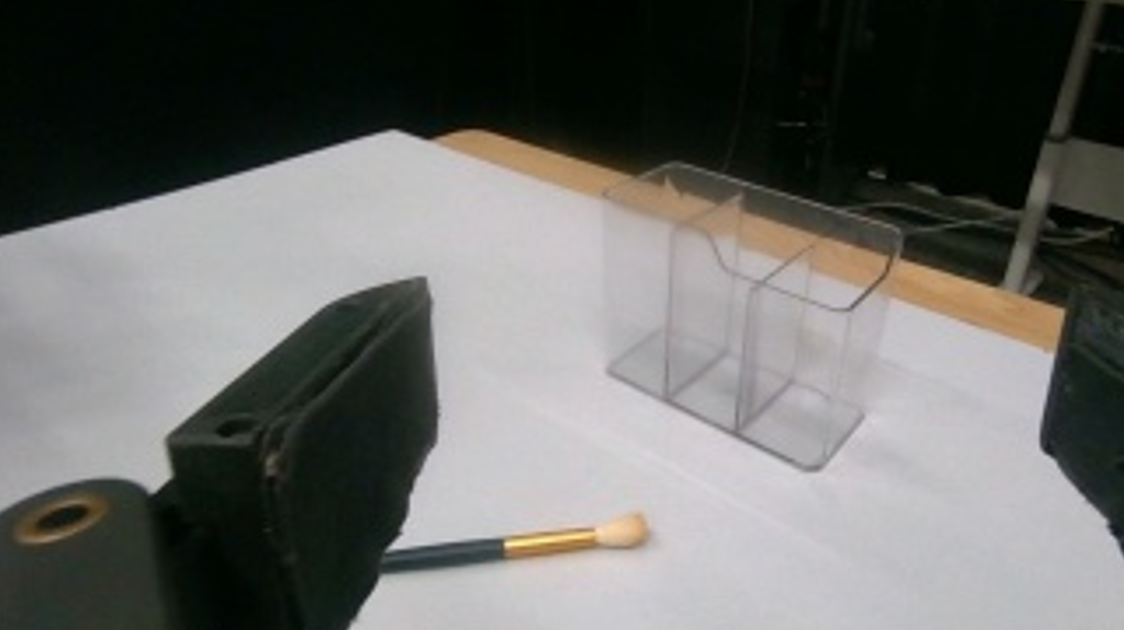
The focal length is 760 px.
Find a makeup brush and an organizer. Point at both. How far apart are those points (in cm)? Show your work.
Makeup brush: at (621, 533), depth ≈ 29.7 cm
Organizer: at (744, 288), depth ≈ 32.5 cm
Gap in the image plane ≈ 10.8 cm
Depth gap = 32.5 - 29.7 = 2.8 cm
Straight-line distance = √(gap in the image plane² + depth gap²) = √(10.8² + 2.8²) = 11.2 cm
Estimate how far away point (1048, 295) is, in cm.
178.2
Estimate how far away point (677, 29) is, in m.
1.551
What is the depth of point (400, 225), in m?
0.549
